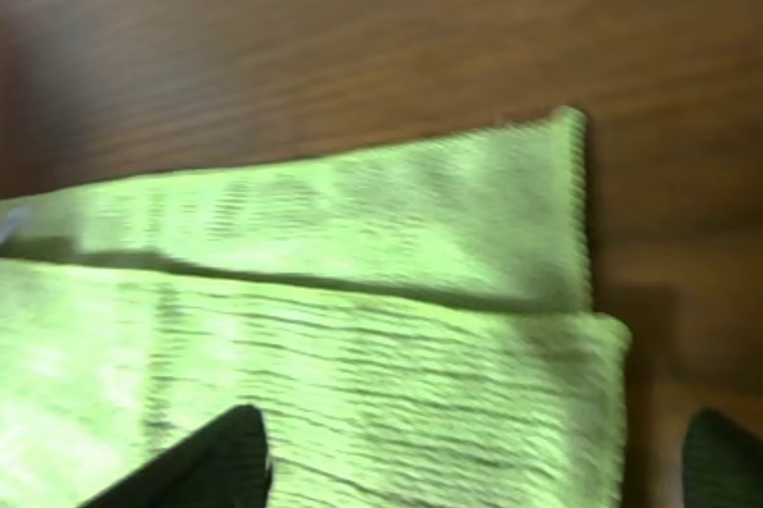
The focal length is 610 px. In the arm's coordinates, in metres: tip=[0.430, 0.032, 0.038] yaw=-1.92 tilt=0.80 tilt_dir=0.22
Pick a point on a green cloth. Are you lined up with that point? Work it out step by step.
Green cloth: at (347, 290)
Where the gripper would land, going straight down: (557, 434)
Offset right in the image ~ -0.059 m
Offset up in the image ~ 0.033 m
Image right, in the arm's axes = (cos(yaw), sin(yaw)) = (cos(-1.92), sin(-1.92)) = (-0.342, -0.940)
Image up, in the arm's axes = (-sin(yaw), cos(yaw)) = (0.940, -0.342)
Move = offset right * image right + offset up * image up = -0.059 * (-0.342, -0.940) + 0.033 * (0.940, -0.342) = (0.051, 0.044) m
New position = tip + move = (0.430, 0.032) + (0.051, 0.044) = (0.481, 0.076) m
Length of the move = sqrt(0.051**2 + 0.044**2) = 0.067 m
Lined up (within 0.02 m)? 0.067 >= 0.02, so no
